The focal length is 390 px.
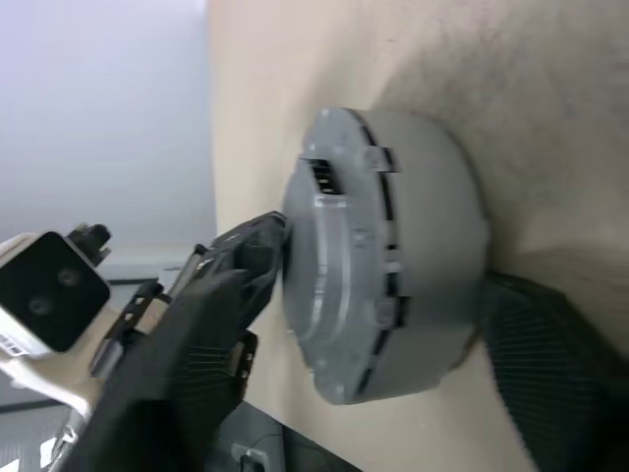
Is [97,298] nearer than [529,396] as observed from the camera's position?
No

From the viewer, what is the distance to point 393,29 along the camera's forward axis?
0.13m

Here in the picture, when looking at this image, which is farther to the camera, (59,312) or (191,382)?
(59,312)

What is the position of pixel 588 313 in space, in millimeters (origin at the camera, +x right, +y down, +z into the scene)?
(59, 16, 81)

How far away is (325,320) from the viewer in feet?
0.33

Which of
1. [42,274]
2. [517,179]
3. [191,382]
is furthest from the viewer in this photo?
[42,274]

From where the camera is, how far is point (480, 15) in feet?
0.31

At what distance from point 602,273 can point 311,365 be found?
0.08 metres

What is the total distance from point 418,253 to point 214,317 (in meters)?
0.04

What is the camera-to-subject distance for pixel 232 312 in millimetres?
86

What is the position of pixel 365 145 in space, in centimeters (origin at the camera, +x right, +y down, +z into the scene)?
(1.2, -2.1, 8.7)

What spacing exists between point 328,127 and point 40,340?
144 mm

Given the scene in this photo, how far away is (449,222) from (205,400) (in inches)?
2.41

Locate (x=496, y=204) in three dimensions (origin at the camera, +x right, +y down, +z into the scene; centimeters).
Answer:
(4.7, -0.8, 9.7)

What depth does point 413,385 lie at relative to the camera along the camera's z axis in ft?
0.32

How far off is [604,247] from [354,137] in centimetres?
5.8

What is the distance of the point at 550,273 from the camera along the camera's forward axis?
0.09 metres

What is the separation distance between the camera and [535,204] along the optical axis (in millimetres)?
89

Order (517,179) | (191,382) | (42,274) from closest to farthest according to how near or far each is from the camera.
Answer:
1. (191,382)
2. (517,179)
3. (42,274)

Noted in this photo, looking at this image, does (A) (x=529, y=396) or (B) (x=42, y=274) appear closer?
(A) (x=529, y=396)

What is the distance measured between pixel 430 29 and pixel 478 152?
4.1 cm

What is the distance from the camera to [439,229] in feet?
0.28

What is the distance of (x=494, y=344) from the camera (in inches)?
3.19
